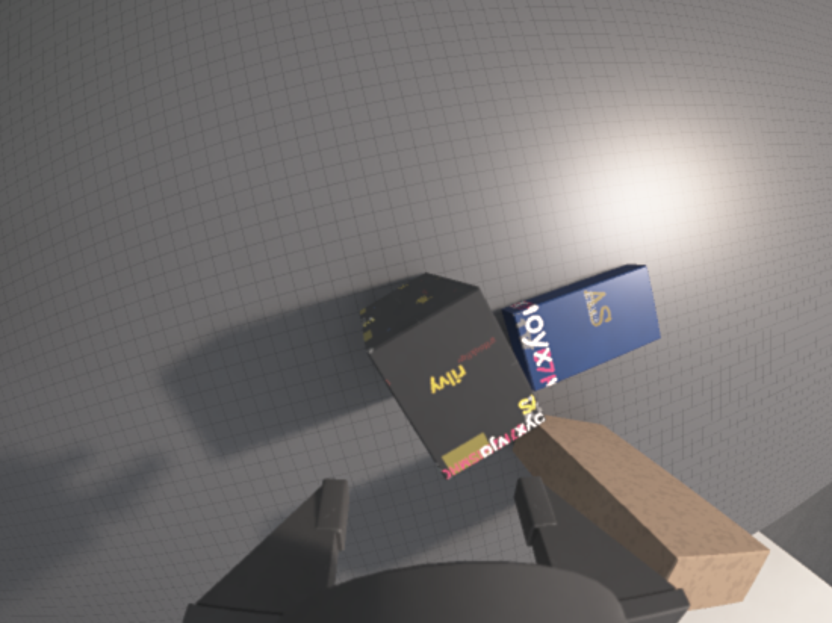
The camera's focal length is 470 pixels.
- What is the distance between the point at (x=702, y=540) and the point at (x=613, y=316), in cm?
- About 14.5cm.
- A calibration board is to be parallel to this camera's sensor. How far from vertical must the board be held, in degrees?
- About 79°.
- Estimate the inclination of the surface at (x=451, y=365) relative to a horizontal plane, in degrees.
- About 0°.
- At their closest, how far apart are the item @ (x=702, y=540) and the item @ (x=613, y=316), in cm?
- About 1.9cm.
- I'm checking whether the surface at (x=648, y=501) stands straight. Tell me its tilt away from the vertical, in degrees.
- About 0°.
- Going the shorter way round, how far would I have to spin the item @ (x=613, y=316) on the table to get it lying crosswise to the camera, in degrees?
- About 19°.
